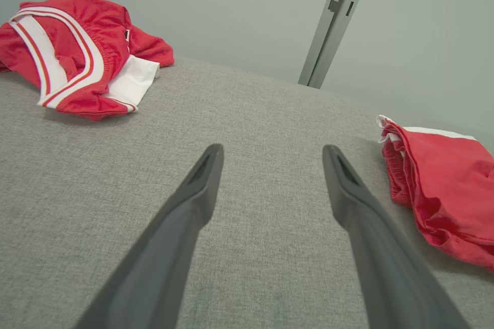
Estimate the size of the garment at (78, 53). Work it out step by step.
Physical span: about 16.7 cm
Opposite edges: (19, 10), (140, 99)
Span in pixels = sqrt((140 - 19)^2 + (99 - 10)^2) = 150 px
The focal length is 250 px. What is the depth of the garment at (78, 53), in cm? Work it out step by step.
Distance from the camera = focal length * physical span / span in pixels = 250 * 16.7 / 150 = 27.8 cm
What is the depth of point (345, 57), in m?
0.719
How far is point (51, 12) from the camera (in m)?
0.267
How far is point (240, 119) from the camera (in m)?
0.295
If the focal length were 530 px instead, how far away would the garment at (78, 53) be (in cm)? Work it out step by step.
Distance from the camera = focal length * physical span / span in pixels = 530 * 16.7 / 150 = 59.0 cm
